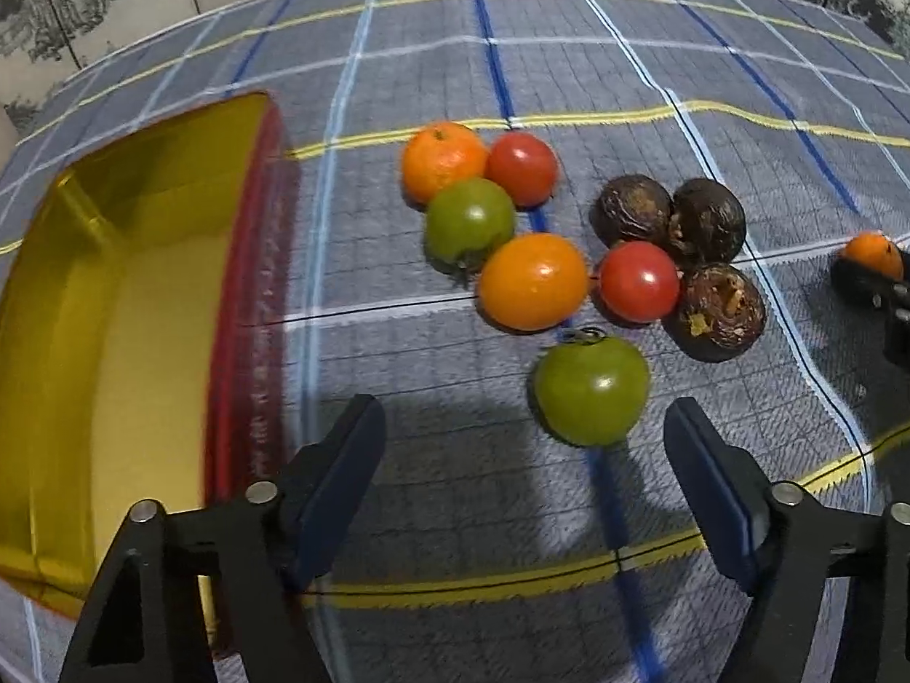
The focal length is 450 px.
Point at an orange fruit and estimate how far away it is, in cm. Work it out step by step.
Location: (535, 279)
Opposite edges: (483, 309), (582, 256)
Span in pixels = sqrt((582 - 483)**2 + (309 - 256)**2) = 112 px
True span ~ 4.0 cm
Distance from the camera = focal length * true span / span in pixels = 450 * 4.0 / 112 = 16.1 cm
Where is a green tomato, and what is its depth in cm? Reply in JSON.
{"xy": [592, 381], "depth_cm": 13.1}
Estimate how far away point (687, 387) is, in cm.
16.1
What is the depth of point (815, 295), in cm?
18.6
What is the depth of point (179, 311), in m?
0.166
